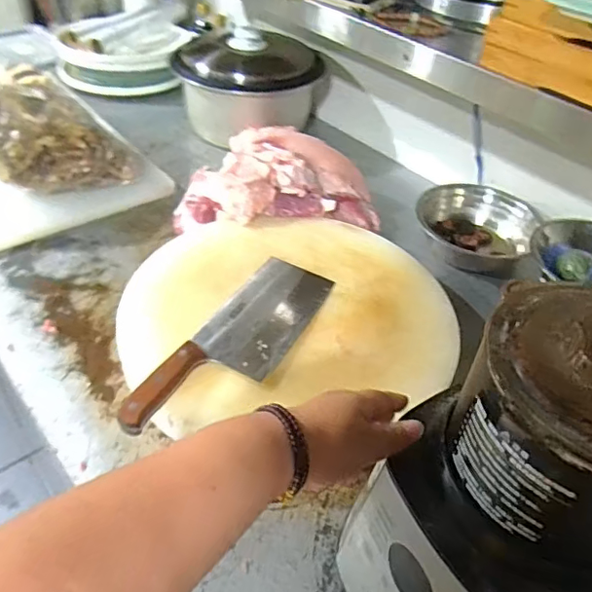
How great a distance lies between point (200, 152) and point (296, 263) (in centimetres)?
43.3

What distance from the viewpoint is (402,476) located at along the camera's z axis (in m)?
0.376

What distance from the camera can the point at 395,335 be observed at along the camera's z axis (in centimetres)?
65.9

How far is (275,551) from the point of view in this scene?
0.523m

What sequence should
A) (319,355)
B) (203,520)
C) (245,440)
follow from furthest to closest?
(319,355)
(245,440)
(203,520)

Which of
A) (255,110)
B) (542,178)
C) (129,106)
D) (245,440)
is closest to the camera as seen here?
(245,440)

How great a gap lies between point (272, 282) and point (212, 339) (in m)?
0.131

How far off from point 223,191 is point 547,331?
59.3 centimetres

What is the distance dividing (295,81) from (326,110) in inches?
6.41

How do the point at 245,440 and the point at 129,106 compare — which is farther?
the point at 129,106

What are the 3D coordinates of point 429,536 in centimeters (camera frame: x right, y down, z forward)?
(8.7, 15.6, 35.3)

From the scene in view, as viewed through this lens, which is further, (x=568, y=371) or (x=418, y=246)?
(x=418, y=246)

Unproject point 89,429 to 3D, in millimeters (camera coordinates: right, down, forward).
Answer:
(-230, 149, 605)

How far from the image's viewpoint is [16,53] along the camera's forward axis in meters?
1.295

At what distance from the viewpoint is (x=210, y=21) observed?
1226mm

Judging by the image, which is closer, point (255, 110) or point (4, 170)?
point (4, 170)

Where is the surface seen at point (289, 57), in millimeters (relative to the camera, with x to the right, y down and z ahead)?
(-12, -448, 1023)

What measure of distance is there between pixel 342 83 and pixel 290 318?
632mm

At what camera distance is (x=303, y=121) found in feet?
3.589

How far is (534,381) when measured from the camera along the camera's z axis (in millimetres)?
281

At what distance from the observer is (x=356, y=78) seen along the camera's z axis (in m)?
1.056

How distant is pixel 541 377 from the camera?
11.11 inches

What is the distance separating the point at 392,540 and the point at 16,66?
1.227 meters
